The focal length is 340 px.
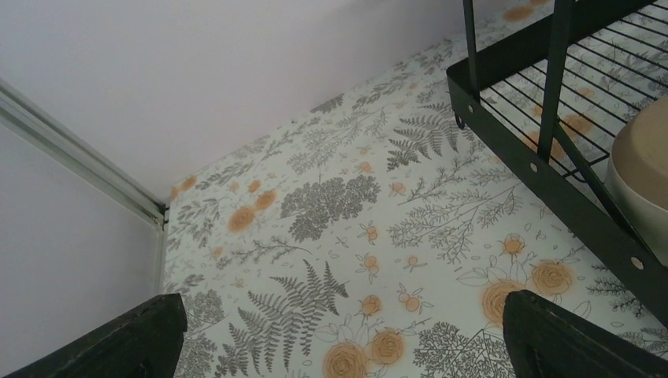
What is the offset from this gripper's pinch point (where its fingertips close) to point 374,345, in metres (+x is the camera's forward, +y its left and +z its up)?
(0.199, -0.032, -0.102)

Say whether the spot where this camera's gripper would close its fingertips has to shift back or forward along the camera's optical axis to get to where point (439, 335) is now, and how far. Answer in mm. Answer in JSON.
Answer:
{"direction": "forward", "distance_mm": 185}

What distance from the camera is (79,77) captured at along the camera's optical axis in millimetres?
422

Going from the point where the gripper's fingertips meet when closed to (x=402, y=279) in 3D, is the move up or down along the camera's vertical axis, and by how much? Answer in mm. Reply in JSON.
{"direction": "down", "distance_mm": 52}

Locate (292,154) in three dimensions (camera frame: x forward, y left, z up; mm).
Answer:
(497, 62, 49)

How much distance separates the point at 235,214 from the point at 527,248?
34.9 cm

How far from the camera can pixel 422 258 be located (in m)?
0.326

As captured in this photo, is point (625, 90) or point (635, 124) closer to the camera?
point (635, 124)

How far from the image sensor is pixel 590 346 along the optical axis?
0.203ft

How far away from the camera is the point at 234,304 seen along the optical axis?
1.234ft

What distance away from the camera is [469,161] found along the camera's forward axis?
372mm

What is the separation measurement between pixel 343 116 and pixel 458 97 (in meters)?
0.189

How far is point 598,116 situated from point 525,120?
65 millimetres

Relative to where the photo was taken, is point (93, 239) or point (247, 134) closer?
point (93, 239)

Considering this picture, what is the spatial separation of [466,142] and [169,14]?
38.2 cm

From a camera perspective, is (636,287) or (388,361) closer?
(636,287)

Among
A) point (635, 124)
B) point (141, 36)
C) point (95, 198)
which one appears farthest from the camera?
point (95, 198)

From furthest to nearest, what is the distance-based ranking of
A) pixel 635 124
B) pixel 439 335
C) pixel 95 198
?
pixel 95 198
pixel 439 335
pixel 635 124

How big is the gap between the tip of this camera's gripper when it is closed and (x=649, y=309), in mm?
237

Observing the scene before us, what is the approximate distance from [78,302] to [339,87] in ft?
1.451

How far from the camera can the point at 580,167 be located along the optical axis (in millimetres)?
230

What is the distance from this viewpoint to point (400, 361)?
0.914ft

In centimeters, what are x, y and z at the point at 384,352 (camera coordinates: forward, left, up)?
(28.8, -4.2, -13.9)

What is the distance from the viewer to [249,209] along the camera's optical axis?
1.516 ft

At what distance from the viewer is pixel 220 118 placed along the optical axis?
516mm

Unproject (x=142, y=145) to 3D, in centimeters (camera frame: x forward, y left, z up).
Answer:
(50.8, 29.0, 6.4)

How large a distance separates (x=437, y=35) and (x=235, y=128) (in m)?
0.345
